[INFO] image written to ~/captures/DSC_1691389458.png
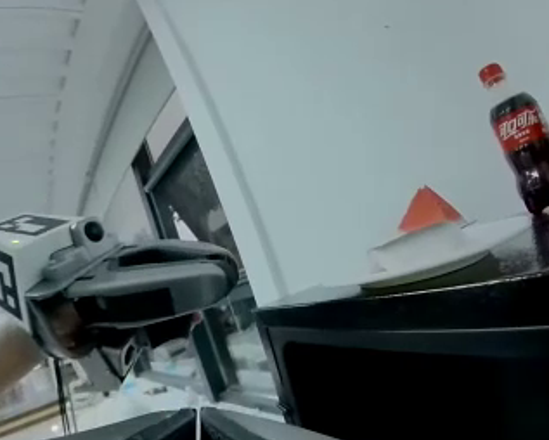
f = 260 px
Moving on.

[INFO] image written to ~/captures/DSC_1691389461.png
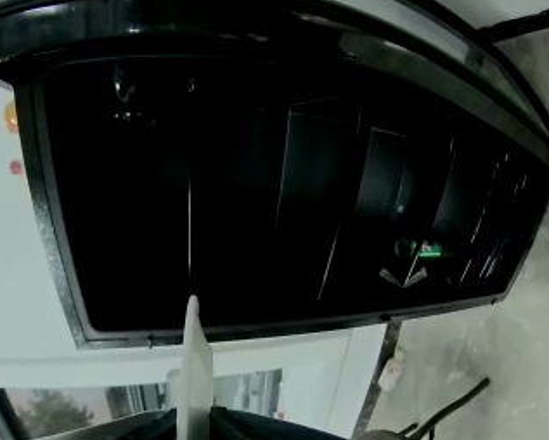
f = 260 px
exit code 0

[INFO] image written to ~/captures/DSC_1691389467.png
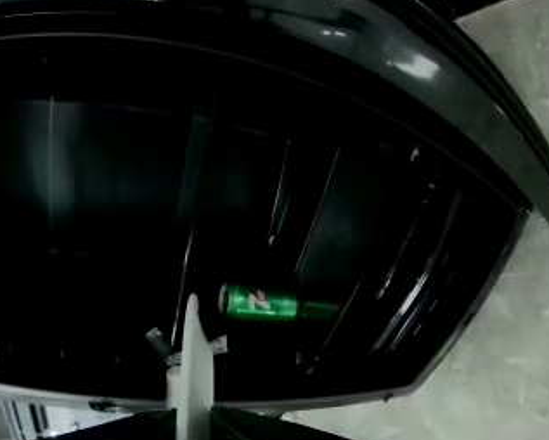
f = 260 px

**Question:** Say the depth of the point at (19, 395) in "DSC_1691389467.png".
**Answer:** 5.8 inches

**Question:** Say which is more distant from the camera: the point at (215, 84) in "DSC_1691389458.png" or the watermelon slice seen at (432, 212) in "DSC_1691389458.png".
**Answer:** the point at (215, 84) in "DSC_1691389458.png"

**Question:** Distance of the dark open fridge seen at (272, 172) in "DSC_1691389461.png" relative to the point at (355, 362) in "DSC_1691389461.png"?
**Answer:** 31.6 inches

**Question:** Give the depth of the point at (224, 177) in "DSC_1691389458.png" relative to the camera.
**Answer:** 30.0 inches

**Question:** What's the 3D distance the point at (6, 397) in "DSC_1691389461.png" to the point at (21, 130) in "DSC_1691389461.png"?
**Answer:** 56.2 inches

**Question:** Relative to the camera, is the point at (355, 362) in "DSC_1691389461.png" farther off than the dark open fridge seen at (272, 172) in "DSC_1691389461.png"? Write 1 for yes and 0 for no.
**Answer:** 1

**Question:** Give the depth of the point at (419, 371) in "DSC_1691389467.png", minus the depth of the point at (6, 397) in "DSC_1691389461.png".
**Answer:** -9.3 inches

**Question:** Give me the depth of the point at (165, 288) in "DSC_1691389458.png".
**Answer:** 5.2 inches

